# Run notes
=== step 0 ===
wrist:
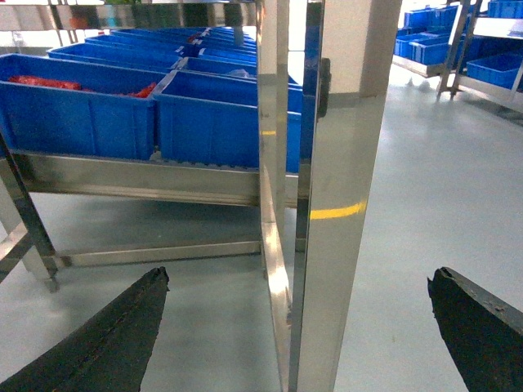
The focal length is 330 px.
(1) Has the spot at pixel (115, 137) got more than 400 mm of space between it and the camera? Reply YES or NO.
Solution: YES.
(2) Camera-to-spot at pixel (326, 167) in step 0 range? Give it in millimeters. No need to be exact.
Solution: Roughly 193 mm.
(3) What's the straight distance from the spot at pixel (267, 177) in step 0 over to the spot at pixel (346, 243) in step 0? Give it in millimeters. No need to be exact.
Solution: Roughly 517 mm.
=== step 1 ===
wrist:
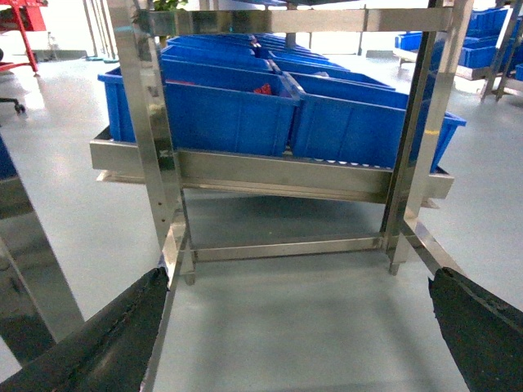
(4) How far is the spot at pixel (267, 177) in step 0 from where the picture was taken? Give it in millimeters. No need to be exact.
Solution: Roughly 730 mm.
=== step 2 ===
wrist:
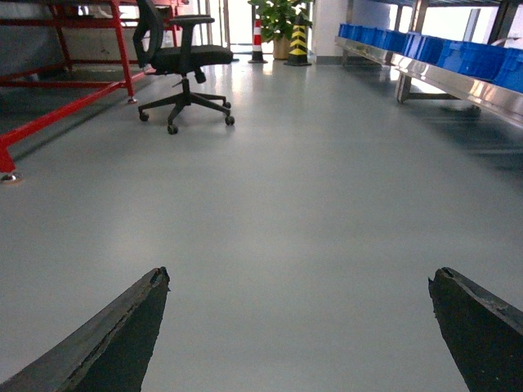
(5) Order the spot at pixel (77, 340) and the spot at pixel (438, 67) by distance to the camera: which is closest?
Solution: The spot at pixel (77, 340).
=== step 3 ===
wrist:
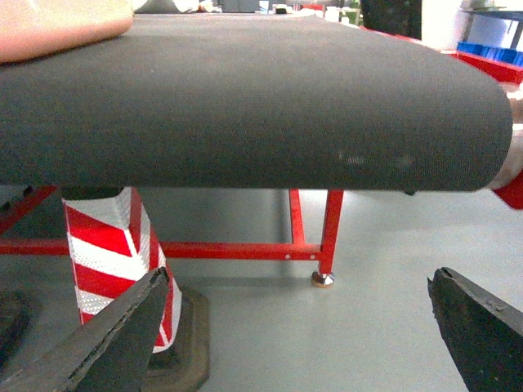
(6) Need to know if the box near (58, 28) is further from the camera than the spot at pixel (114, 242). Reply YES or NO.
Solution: NO.
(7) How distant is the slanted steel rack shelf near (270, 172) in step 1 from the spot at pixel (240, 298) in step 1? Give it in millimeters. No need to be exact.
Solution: Roughly 345 mm.
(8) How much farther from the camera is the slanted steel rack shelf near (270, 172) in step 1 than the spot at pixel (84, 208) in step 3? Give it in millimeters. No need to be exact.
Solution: 243 mm.
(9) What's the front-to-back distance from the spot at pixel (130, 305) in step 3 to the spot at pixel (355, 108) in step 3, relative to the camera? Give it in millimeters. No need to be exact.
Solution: Roughly 116 mm.
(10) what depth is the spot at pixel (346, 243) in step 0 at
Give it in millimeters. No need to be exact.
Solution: Roughly 222 mm.
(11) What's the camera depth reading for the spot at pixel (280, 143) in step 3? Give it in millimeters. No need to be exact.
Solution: Roughly 198 mm.
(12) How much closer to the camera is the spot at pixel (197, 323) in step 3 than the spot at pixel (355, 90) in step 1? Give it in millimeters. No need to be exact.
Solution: 177 mm.
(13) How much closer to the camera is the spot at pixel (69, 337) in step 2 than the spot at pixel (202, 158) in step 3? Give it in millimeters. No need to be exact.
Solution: 134 mm.
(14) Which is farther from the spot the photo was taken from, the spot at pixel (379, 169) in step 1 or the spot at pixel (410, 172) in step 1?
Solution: The spot at pixel (379, 169) in step 1.
